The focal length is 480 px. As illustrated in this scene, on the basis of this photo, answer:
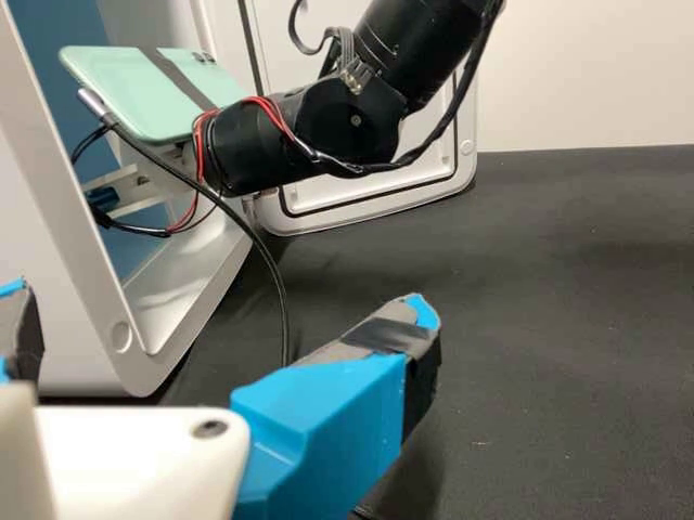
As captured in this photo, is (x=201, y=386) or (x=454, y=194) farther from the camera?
(x=454, y=194)

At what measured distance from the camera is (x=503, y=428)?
26.4cm

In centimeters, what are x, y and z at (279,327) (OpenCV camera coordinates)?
(-5.1, 5.1, 37.6)

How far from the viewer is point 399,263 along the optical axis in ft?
1.436

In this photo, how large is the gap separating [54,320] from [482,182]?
1.535ft

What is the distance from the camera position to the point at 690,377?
0.907ft

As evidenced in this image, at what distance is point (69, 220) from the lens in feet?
0.829

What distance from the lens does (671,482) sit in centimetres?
22.4

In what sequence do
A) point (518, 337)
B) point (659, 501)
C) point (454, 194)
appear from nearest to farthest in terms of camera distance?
point (659, 501) < point (518, 337) < point (454, 194)

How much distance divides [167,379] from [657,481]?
0.953 ft

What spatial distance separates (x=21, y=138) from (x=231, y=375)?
0.612ft

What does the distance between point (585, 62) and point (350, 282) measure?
0.405 metres

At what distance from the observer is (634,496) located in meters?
0.221

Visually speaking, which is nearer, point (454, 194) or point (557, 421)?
point (557, 421)

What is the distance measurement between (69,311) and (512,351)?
26.2 centimetres

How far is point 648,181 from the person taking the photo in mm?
513

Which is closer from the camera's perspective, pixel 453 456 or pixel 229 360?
pixel 453 456

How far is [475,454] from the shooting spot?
25.2cm

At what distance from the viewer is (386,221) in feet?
1.712

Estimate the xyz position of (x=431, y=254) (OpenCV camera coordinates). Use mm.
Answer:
(80, -7, 445)

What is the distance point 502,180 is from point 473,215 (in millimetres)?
101

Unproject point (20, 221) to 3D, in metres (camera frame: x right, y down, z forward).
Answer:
(-0.157, -0.019, 0.238)

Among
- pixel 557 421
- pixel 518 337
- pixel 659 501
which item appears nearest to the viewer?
pixel 659 501
